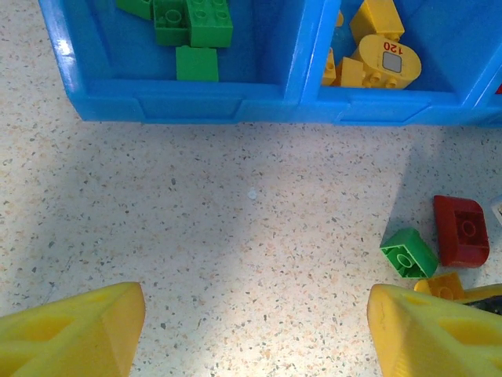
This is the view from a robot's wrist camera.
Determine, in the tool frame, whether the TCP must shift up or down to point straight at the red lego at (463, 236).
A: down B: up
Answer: A
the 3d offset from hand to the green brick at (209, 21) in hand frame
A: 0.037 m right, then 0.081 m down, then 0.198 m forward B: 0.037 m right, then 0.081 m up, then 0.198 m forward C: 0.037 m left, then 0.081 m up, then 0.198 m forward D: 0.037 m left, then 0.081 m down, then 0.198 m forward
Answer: C
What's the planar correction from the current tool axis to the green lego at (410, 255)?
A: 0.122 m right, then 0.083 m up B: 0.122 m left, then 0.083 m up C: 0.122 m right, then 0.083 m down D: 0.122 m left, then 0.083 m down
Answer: C
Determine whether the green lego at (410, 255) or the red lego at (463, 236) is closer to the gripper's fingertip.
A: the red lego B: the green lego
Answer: B
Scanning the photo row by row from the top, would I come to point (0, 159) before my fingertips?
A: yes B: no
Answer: A
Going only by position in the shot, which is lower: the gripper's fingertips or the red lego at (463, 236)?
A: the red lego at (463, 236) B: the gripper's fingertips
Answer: B
